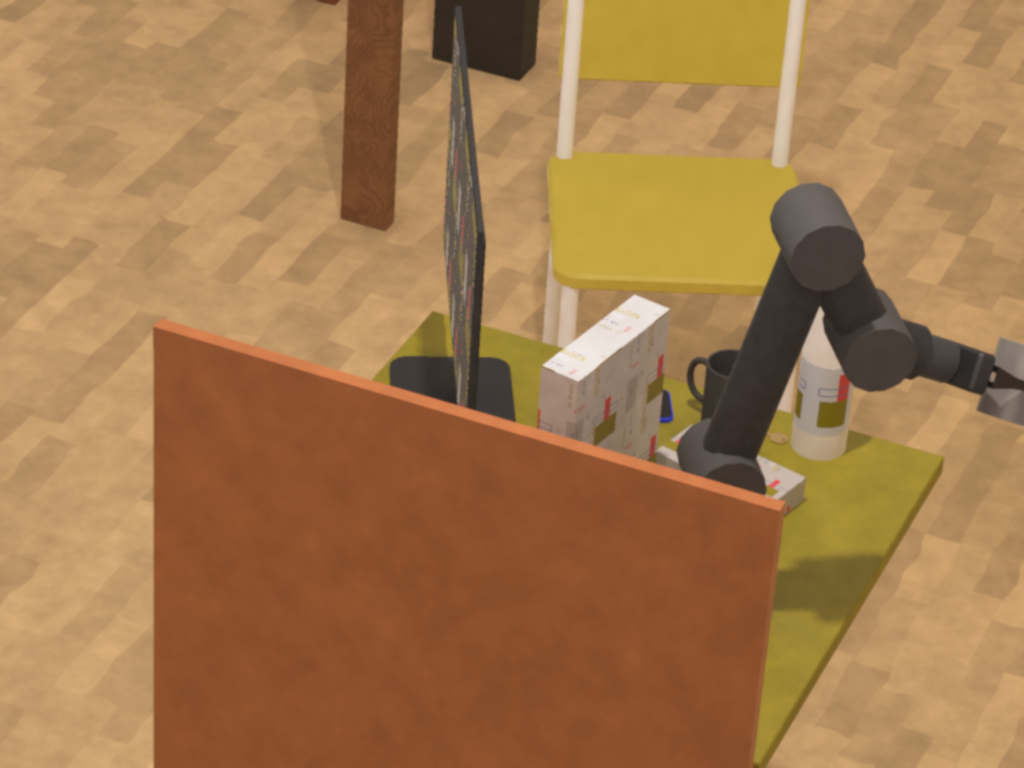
Please verify whether the lens is less than 20 feet from the monitor at (461, 274). Format: JSON
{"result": true}

Please verify whether the lens is less than 8 feet from pixel (811, 367). Format: JSON
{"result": false}

Please verify whether the lens is less than 20 feet from pixel (997, 365). Format: JSON
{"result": true}

Please verify whether the lens is less than 9.6 feet from pixel (282, 189). Format: JSON
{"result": false}

Please verify whether the lens is less than 10 feet from pixel (876, 117). Format: JSON
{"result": false}

Please verify whether the lens is less than 6 feet from pixel (596, 437). Format: JSON
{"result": false}

Please report the distance between the lens and pixel (739, 479). Use feet. Format: JSON
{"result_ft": 14.2}

Find the distance between pixel (479, 375) and the camera. Use feet. Format: JSON
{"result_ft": 16.0}

